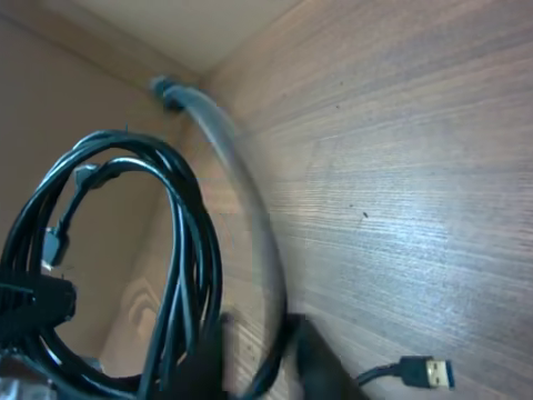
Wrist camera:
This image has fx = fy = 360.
how far sideways is the USB plug located at x=428, y=370 from the tool tip
Round it. Reply in plain English.
Answer: It comes to 11 centimeters to the right.
What's the depth of the USB plug located at x=428, y=370 in this frame? Round it. Reply in plain English.
Answer: That's 24 centimeters.
Vertically, in the tool's frame, how far is it from the tool tip's line to the USB plug located at x=428, y=370? Round it. Reply in plain English.
Answer: Just 13 centimeters down.
